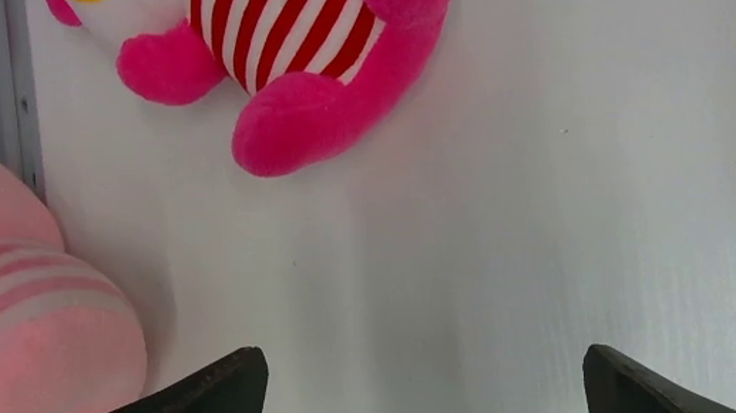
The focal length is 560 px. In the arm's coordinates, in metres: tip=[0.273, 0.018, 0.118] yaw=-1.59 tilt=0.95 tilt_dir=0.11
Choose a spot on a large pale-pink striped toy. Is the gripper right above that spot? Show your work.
Large pale-pink striped toy: pixel (49, 332)
Where the gripper would land: (467, 348)
Error right in the image ~ -0.147 m
Error up in the image ~ 0.008 m
Image right, in the arm's axes = (cos(yaw), sin(yaw)) = (cos(-1.59), sin(-1.59)) = (-0.019, -1.000)
Image up, in the arm's axes = (-sin(yaw), cos(yaw)) = (1.000, -0.019)
Move = error right * image right + error up * image up = -0.147 * (-0.019, -1.000) + 0.008 * (1.000, -0.019) = (0.011, 0.147) m
Goal = tip + move = (0.273, 0.018) + (0.011, 0.147) = (0.284, 0.165) m
Length of the move = sqrt(0.011**2 + 0.147**2) = 0.147 m
Lined up (within 0.02 m)? 0.147 >= 0.02, so no
